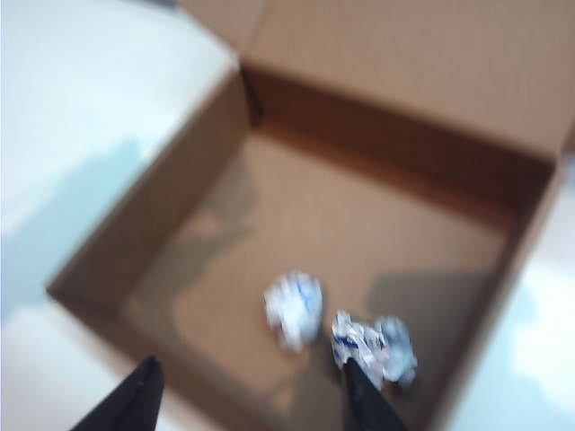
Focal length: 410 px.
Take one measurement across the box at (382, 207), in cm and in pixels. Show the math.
Actual size ≈ 20.3 cm
Endpoints: (190, 118), (516, 270)
Size in the image = √((516 − 190)² + (270 − 118)²) = 360 px
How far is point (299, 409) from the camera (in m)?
0.226
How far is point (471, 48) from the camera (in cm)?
21.7
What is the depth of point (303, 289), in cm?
22.8
